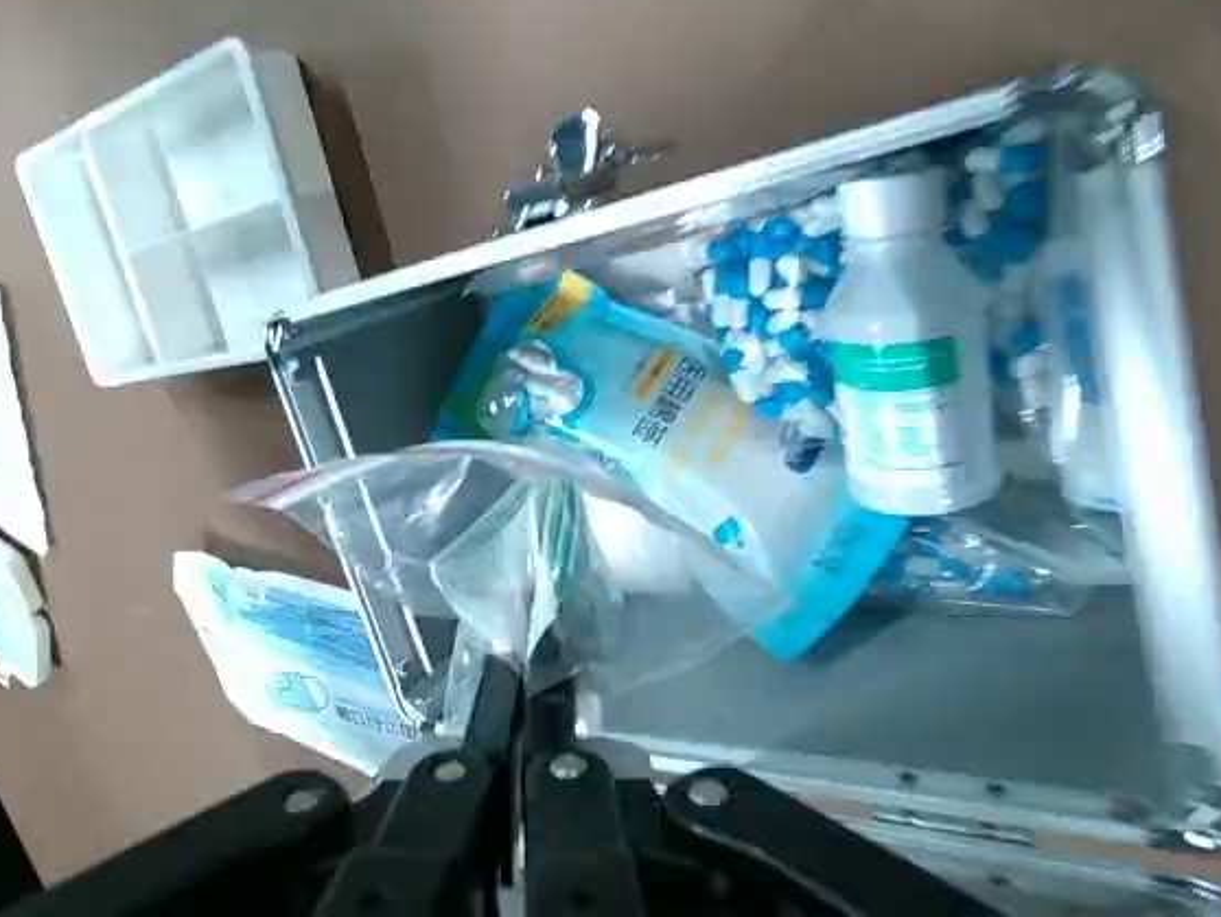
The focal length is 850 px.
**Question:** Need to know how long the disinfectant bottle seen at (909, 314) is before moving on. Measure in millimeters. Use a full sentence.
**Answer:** Judging from the image, the disinfectant bottle seen at (909, 314) is about 98 millimetres long.

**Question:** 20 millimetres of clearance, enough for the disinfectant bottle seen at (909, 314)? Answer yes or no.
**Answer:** no

